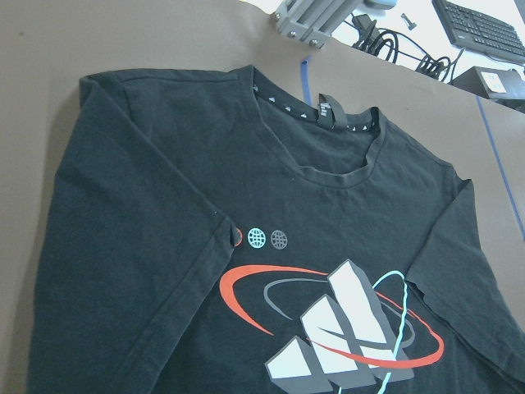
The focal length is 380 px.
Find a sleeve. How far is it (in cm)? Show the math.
Location: (137, 248)
Endpoints: (46, 233), (224, 266)
Size in the image = √((224 - 46)² + (266 - 233)²) = 181 px
Actual size ≈ 12.9 cm
Distance = focal length · actual size / size in the image = 380 · 12.9 / 181 = 27.1 cm
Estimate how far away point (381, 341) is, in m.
0.367
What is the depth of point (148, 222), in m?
0.284
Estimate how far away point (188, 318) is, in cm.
27.3
